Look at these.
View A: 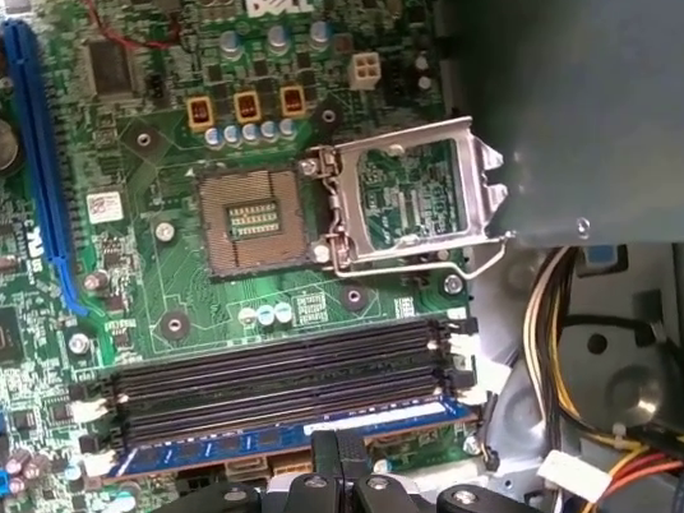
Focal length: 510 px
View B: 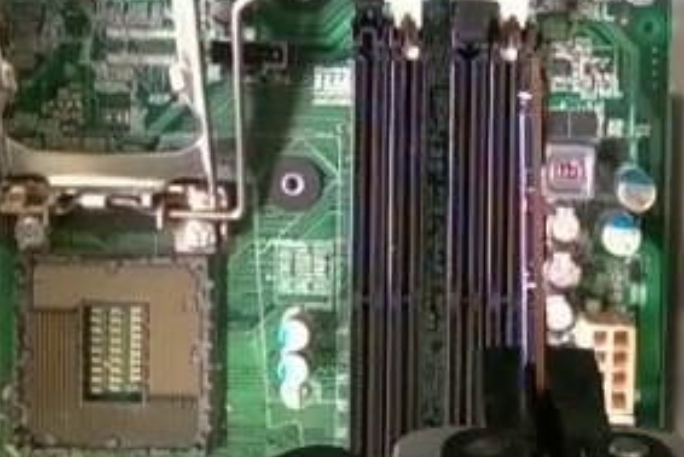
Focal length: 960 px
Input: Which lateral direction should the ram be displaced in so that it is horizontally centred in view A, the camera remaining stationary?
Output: Right.
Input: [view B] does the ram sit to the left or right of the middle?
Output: Right.
